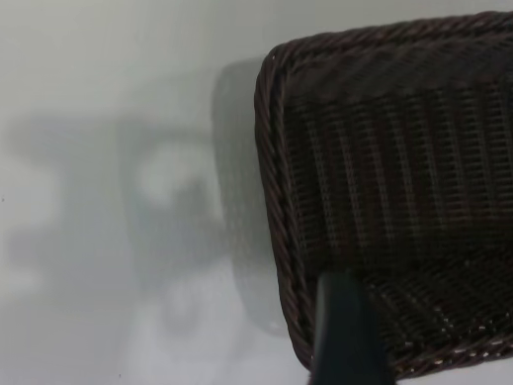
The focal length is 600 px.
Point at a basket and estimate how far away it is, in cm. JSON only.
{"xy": [399, 191], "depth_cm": 44.0}
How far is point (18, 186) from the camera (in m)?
0.410
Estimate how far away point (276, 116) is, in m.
0.331
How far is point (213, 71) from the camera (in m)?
0.438
